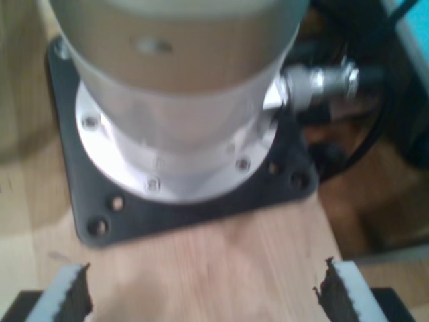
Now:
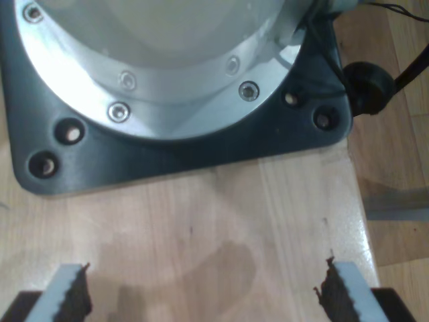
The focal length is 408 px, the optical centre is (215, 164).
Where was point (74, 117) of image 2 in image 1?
[121, 188]
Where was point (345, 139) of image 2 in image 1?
[315, 193]
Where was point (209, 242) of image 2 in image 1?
[222, 276]
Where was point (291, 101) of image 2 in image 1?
[273, 167]
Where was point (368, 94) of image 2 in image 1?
[328, 160]
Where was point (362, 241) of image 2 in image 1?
hidden
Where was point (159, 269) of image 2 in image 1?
[186, 299]
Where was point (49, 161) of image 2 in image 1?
[101, 221]
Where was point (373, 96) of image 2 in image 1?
[332, 161]
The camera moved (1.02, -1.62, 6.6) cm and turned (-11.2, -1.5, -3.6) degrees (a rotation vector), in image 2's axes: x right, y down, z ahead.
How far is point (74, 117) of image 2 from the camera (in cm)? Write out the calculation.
Same point in image 1: (121, 188)
Lens distortion: small
With the camera's turn undone = (121, 188) rotated by (11.2, 1.5, 3.6) degrees = (133, 102)
Disparity in x = 133 - 74 = 59 px
Pixels from centre = 133 - 215 = -82 px
Depth = (focal length * move right - pixels from centre * move ahead) / disparity = (408 * 1.02 - (-82) * 6.6) / 59 = (416.16 - (-541.2)) / 59 = 957.36 / 59 = 16.2 cm
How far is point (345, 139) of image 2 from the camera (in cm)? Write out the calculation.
Same point in image 1: (315, 193)
Lens distortion: small
With the camera's turn undone = (315, 193) rotated by (11.2, 1.5, 3.6) degrees = (327, 120)
Disparity in y = 120 - 139 = -19 px
Pixels from centre = 120 - 164 = -44 px
Depth = (focal length * move down - pixels from centre * move ahead) / disparity = (408 * (-1.62) - (-44) * 6.6) / (-19) = (-660.96 - (-290.4)) / (-19) = -370.56 / (-19) = 19.5 cm
